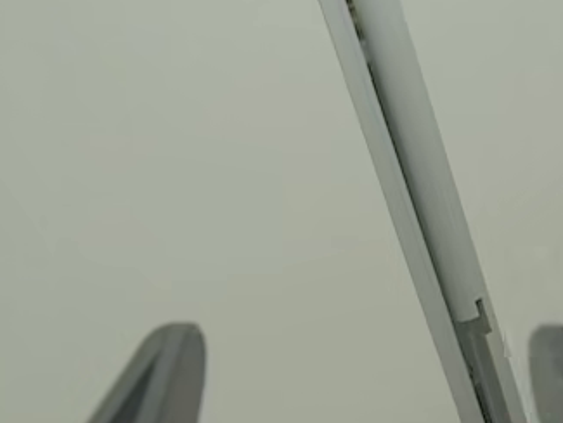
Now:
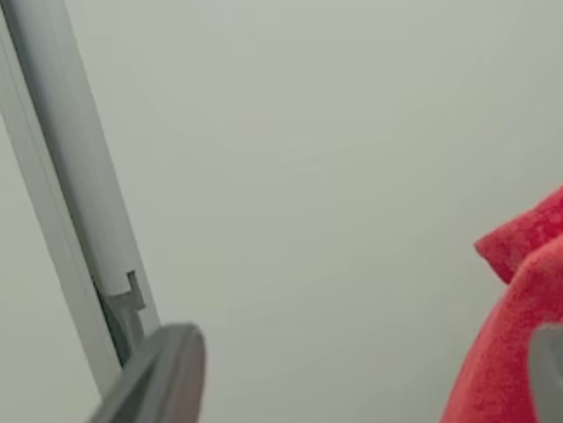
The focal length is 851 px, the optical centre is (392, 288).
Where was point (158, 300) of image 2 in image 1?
[499, 324]
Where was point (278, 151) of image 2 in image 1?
out of view
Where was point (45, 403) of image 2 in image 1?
[416, 414]
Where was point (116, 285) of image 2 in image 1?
[467, 311]
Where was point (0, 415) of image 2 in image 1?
out of view
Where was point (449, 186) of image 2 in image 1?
out of view
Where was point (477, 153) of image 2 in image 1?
out of view
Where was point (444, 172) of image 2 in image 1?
out of view
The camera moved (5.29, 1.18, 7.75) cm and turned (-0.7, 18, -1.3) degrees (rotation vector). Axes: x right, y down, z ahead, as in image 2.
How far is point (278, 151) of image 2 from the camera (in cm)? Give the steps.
Same point in image 1: out of view, so can't triangulate
Estimated depth ≈ 84.8 cm
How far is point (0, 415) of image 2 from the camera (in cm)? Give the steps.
Same point in image 1: out of view, so can't triangulate
Estimated depth ≈ 64.1 cm
